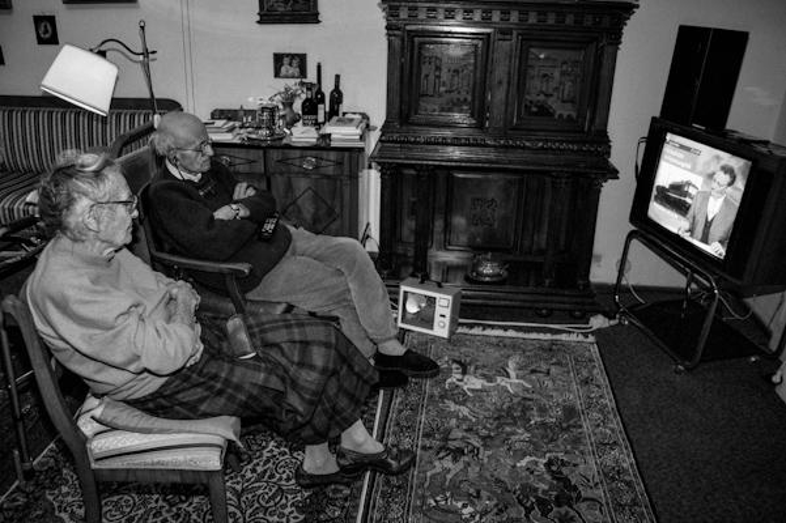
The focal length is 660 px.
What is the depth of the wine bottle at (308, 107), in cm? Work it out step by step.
Edge pixels: (309, 83), (309, 125)
Actual span ≈ 27.1 cm
Span in pixels = 125 - 83 = 42 px
Distance from the camera = focal length * actual span / span in pixels = 660 * 27.1 / 42 = 425.9 cm
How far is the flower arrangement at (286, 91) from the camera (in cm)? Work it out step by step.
Edge pixels: (268, 99), (306, 87)
Actual span ≈ 25.4 cm
Span in pixels = sqrt((306 - 268)^2 + (99 - 87)^2) = 40 px
Distance from the camera = focal length * actual span / span in pixels = 660 * 25.4 / 40 = 419.1 cm
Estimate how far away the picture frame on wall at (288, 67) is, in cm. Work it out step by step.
Edge pixels: (273, 64), (307, 64)
Actual span ≈ 22.6 cm
Span in pixels = 307 - 273 = 34 px
Distance from the camera = focal length * actual span / span in pixels = 660 * 22.6 / 34 = 438.7 cm
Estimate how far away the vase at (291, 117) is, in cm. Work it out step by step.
Edge pixels: (290, 101), (290, 129)
Actual span ≈ 17.8 cm
Span in pixels = 129 - 101 = 28 px
Distance from the camera = focal length * actual span / span in pixels = 660 * 17.8 / 28 = 419.6 cm
